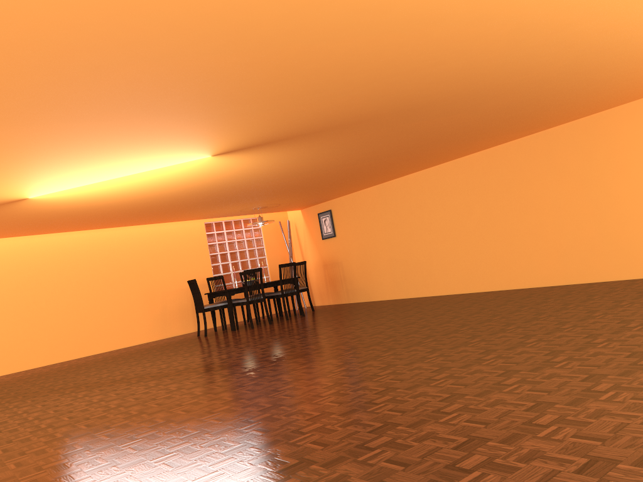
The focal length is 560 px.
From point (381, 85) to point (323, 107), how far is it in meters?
0.45

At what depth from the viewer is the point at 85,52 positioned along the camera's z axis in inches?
91.3

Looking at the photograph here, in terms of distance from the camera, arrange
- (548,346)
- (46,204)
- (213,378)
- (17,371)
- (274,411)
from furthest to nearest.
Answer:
(17,371), (46,204), (213,378), (548,346), (274,411)

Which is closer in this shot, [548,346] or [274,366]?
[548,346]

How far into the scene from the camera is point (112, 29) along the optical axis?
85.3 inches

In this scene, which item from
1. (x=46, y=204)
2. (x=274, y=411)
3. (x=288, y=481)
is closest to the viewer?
(x=288, y=481)

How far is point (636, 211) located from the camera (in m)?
5.47

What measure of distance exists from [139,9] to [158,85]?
0.79 m

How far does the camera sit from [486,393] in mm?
2415

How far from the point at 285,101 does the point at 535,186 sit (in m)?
3.87

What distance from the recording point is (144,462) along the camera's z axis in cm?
228

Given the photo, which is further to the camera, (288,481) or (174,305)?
(174,305)

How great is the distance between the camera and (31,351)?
24.2 feet

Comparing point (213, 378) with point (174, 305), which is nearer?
point (213, 378)

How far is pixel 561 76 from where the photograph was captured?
13.2 ft

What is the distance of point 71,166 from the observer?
161 inches

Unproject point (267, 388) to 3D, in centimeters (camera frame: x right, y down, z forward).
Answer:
(-32, 89, 336)

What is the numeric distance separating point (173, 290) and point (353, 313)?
10.2 feet

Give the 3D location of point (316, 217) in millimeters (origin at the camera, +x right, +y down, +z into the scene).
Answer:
(-91, -402, 9514)

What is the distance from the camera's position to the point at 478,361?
3.06 metres

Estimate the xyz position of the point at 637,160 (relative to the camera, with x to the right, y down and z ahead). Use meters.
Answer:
(3.07, -0.78, 5.41)

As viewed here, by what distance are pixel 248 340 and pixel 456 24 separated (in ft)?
14.2

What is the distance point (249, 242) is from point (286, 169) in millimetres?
4087
